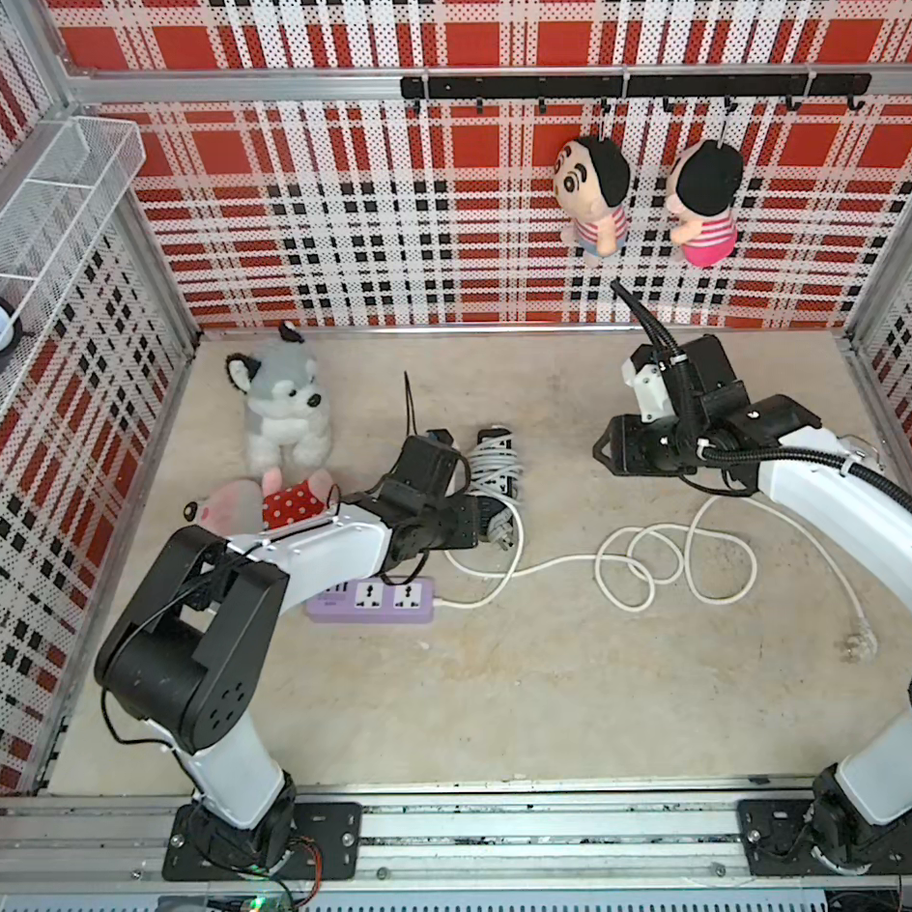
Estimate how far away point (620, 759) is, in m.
0.804
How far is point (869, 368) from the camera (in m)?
1.245
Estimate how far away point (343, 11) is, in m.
0.863
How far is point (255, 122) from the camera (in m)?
0.973
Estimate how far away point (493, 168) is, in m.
1.044
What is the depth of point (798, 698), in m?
0.854
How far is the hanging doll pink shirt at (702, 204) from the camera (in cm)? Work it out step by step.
Edges: (698, 269), (707, 139)
True size ≈ 17.7 cm
Apparent size = √((707 - 698)² + (269 - 139)²) = 130 px
Focal length ≈ 710 px
Distance = focal length · true size / apparent size = 710 · 17.7 / 130 = 96.7 cm
